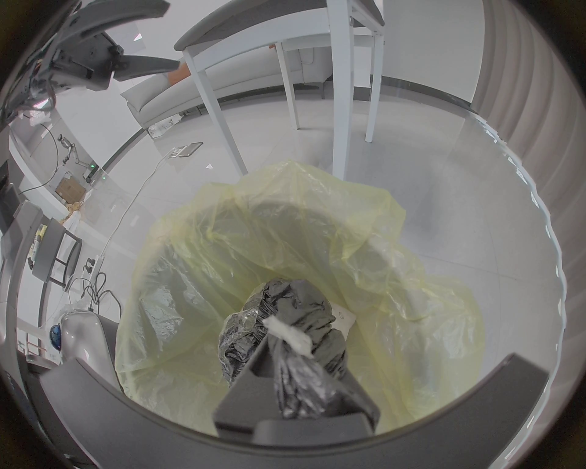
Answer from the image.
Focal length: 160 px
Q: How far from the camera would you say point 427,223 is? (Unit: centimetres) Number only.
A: 34.3
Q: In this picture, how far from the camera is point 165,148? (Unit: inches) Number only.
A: 37.2
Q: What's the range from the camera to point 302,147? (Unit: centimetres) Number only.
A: 58.2
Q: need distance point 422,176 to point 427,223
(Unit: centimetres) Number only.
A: 20.5
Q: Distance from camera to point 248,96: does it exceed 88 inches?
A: No
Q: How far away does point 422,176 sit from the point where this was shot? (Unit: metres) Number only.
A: 0.424
